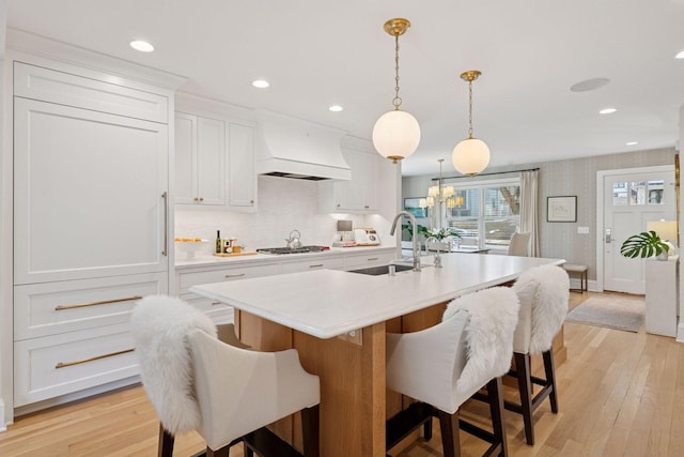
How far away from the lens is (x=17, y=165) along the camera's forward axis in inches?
86.2

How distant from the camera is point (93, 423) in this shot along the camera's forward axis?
7.25 ft

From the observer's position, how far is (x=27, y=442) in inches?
79.3

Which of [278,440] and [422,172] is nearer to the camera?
[278,440]

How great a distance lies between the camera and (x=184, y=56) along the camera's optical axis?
8.04 ft

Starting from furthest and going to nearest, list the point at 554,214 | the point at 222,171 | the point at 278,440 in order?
1. the point at 554,214
2. the point at 222,171
3. the point at 278,440

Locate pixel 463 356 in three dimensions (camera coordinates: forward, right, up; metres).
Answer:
(1.36, 0.47, -0.50)

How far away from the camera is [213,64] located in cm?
260

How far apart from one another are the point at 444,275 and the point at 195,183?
2.39 meters

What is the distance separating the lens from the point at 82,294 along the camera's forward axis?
243cm

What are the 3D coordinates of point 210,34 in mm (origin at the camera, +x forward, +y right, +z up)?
(2186, -817, 1197)

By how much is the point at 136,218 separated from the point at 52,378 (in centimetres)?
117

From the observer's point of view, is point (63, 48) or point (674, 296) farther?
point (674, 296)

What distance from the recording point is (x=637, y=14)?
1.99 metres

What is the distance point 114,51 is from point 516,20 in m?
2.56

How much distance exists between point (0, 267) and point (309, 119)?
2868 millimetres

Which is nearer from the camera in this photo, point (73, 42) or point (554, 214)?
point (73, 42)

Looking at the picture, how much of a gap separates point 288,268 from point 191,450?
6.25 feet

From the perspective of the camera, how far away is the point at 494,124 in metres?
4.25

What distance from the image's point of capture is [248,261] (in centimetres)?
333

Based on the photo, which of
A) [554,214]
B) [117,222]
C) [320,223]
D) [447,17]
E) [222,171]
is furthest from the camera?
[554,214]

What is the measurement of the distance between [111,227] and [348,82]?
2127mm

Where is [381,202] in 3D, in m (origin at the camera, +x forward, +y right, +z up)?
(5.15, 0.57, 0.37)
